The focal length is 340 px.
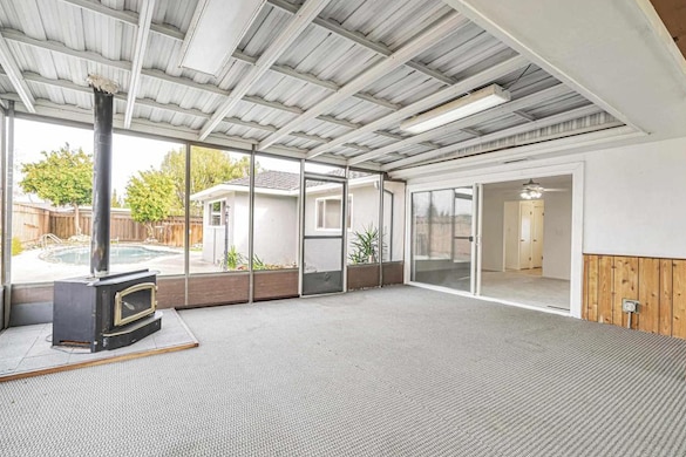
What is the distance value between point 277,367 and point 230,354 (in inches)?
22.2

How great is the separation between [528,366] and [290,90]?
345 centimetres

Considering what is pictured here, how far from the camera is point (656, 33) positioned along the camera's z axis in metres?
1.88

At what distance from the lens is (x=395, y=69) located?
2947mm

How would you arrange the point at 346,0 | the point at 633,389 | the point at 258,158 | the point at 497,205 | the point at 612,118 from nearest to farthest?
the point at 346,0
the point at 633,389
the point at 612,118
the point at 258,158
the point at 497,205

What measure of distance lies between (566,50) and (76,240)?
17.9 feet

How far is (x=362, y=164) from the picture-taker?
6.61m

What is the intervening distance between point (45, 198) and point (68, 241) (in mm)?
577

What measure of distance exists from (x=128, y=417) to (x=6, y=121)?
12.3ft

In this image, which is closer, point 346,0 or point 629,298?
point 346,0

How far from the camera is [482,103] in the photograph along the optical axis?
3224 mm

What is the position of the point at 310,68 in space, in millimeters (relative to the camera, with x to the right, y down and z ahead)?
(-288, -1411, 2987)

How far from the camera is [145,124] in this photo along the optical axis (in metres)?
4.50

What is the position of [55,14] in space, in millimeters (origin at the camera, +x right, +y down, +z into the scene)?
(-1954, -1455, 2317)

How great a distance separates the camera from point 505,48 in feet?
8.29

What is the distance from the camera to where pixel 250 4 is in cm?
199

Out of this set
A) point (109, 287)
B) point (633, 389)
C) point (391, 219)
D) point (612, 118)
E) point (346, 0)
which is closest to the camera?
point (346, 0)

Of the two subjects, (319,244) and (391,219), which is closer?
(319,244)

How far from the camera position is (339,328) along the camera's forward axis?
13.1ft

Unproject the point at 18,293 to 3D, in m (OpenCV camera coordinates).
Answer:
(-3.67, 0.74, 3.82)

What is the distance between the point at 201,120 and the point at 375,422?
13.4 feet

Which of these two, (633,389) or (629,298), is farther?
(629,298)

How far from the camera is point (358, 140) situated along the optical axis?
16.6 ft
